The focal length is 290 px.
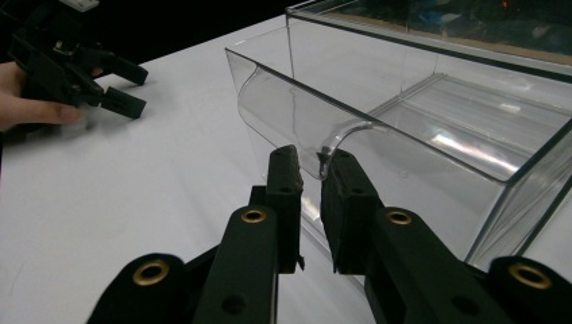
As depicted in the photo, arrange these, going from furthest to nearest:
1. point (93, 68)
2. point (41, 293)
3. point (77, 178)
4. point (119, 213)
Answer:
1. point (93, 68)
2. point (77, 178)
3. point (119, 213)
4. point (41, 293)

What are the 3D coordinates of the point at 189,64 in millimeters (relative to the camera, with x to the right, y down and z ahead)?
(-147, -150, 449)

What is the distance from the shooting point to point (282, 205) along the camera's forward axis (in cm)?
7.8

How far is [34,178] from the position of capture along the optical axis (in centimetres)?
27.5

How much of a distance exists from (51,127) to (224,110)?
0.699 ft

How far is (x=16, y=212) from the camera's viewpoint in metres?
0.243

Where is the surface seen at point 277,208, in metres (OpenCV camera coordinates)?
(-0.002, 0.013, 0.079)

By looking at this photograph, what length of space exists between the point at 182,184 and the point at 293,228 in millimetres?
184

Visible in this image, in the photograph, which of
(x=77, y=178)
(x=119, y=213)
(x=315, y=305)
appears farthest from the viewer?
(x=77, y=178)

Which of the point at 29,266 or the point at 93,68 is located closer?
the point at 29,266

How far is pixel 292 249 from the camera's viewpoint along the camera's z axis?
82 millimetres

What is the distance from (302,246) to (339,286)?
3.3cm

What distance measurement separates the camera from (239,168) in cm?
24.9

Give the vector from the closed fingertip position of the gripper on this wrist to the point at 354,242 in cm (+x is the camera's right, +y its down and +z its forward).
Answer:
(1.0, 1.6, -3.2)

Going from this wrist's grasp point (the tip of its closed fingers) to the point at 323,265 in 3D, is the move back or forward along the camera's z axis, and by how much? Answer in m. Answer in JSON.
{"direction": "forward", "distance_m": 0.061}

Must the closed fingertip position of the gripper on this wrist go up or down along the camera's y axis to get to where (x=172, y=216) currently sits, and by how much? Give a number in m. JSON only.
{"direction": "down", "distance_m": 0.034}

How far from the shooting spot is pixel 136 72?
0.395 m

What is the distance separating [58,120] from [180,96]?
5.06 inches

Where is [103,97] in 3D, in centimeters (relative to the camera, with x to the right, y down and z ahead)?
(-18.9, -6.6, 30.3)

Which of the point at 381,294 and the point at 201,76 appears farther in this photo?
the point at 201,76

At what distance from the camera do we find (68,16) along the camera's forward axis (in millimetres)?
287

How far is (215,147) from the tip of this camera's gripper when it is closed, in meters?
0.181

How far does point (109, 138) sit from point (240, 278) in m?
0.318

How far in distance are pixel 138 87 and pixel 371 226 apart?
42.0cm

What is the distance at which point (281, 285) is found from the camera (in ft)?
0.551

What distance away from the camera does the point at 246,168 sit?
0.248 m

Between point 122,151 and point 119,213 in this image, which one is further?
point 122,151
